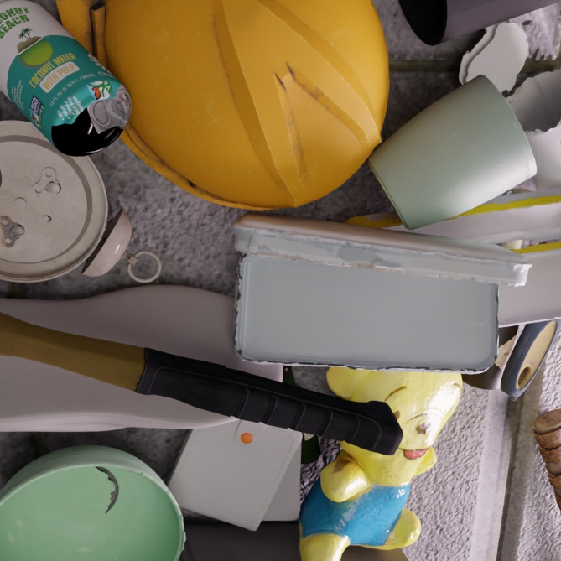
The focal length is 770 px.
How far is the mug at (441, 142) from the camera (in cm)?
58.2
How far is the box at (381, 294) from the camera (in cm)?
56.5
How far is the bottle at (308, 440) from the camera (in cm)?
67.6
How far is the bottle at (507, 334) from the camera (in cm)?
69.4
